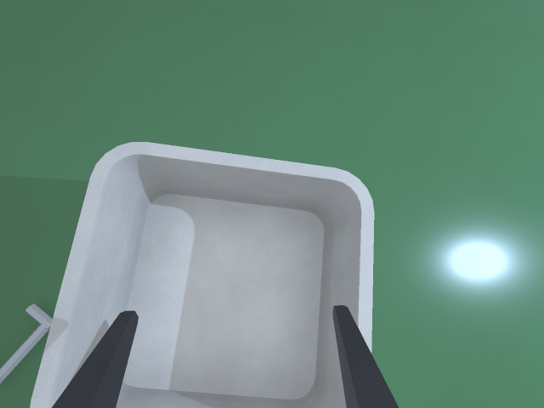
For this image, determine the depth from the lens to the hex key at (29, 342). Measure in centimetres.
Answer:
Approximately 19.5 cm.
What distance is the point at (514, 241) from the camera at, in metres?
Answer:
Approximately 0.253 m.
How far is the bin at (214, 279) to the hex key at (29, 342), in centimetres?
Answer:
Approximately 11.9 cm.
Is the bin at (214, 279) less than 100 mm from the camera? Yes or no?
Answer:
No.
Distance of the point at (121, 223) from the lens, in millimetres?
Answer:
Approximately 180 mm.
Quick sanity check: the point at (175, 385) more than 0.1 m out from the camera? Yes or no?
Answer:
Yes.
